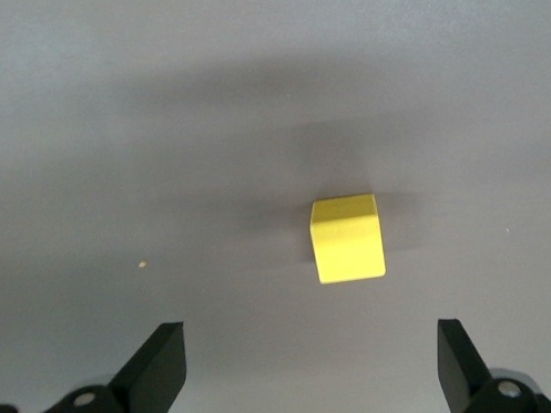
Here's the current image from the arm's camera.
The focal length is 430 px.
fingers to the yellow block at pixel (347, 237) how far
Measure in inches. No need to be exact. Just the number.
6
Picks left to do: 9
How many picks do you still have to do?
I have 9 picks left to do.
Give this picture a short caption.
Yellow block on a grey surface
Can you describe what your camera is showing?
A yellow block sits on a plain grey surface with a small yellowish speck to its left, and two black gripper fingers show at the bottom edge.
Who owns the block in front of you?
Can't tell from the photo.
